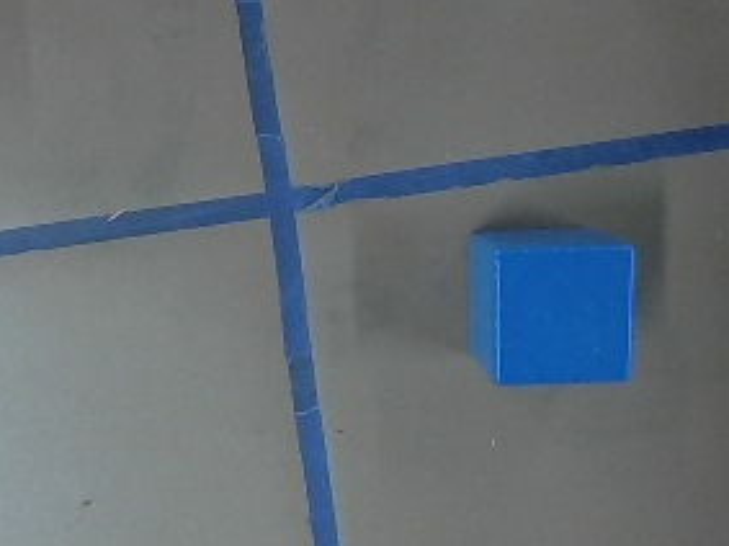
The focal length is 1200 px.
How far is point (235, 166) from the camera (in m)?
0.461
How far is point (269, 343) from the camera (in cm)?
47.2
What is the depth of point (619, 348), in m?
0.421
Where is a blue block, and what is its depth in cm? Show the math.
Location: (552, 292)
Opposite edges: (472, 307), (632, 307)
Apparent size = 632 - 472 = 160 px
Actual size ≈ 5.6 cm
Distance from the camera = focal length × actual size / apparent size = 1200 × 5.6 / 160 = 42.0 cm
